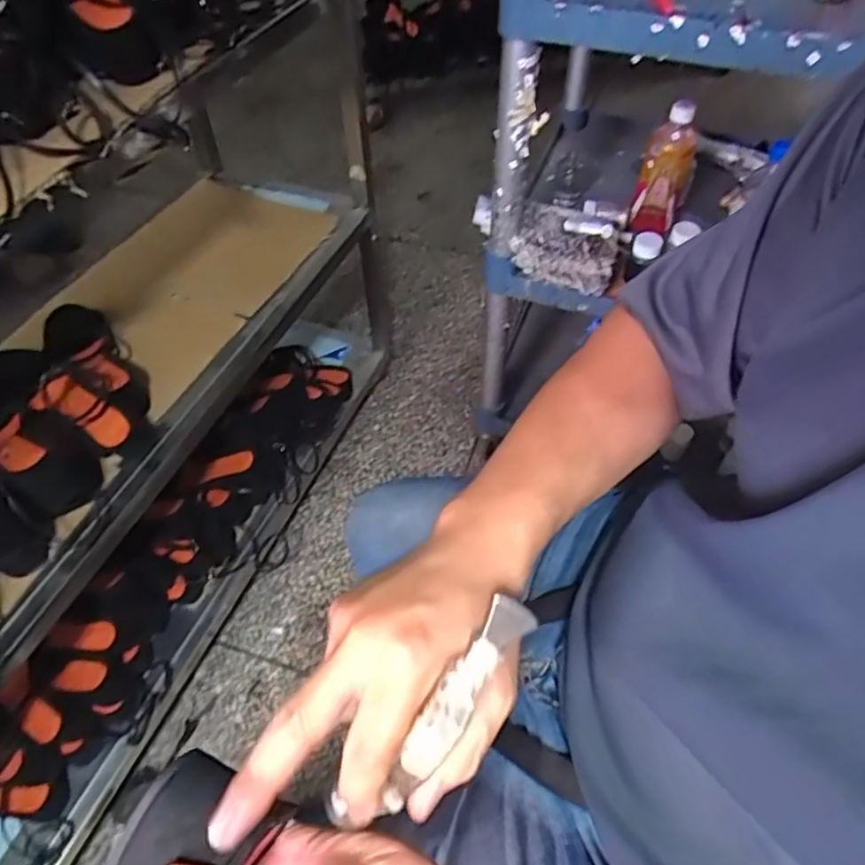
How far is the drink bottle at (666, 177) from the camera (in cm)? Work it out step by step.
Opposite edges: (682, 99), (653, 232)
True span ≈ 19.9 cm
Span in the image = √((682 − 653)² + (232 − 99)²) = 136 px
Focal length ≈ 610 px
Distance = focal length × true span ÷ span in the image = 610 × 19.9 ÷ 136 = 89.3 cm
